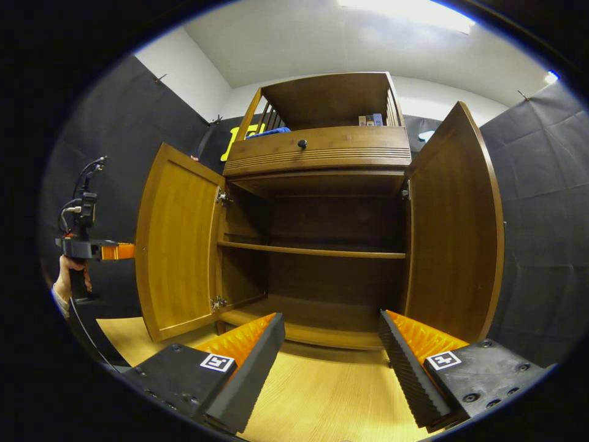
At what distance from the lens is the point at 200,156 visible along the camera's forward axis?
1.265 metres

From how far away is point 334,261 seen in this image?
2.700ft

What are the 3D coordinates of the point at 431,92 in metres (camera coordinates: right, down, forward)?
(1.517, -1.804, 1.430)

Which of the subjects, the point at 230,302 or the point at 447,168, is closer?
the point at 447,168

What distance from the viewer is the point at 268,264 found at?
0.896 meters

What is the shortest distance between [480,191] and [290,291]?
2.807ft

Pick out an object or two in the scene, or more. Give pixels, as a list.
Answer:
- wooden table (328, 393)

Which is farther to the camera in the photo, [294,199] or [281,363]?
[294,199]

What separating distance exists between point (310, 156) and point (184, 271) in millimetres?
495

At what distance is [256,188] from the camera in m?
0.706

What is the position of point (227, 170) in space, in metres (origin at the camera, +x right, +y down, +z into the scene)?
(-0.225, -0.185, 0.609)

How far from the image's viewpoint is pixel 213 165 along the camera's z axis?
1.226 m

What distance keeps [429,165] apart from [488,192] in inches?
7.45

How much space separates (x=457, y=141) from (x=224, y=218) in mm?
641

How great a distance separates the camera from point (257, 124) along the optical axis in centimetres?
121.3

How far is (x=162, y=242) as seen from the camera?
0.399 metres

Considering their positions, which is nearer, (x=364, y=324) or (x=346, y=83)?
(x=364, y=324)

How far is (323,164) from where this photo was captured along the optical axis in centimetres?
49.2
